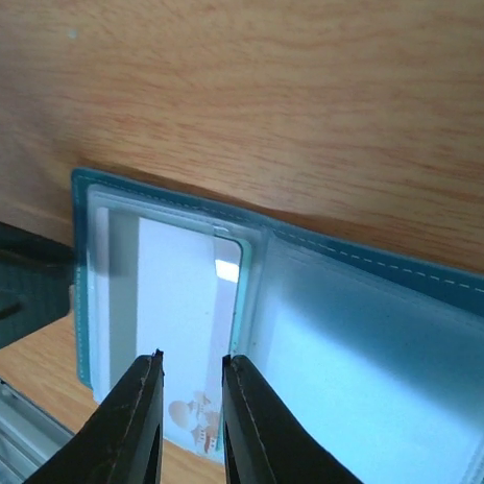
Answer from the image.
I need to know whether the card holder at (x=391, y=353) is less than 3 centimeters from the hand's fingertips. No.
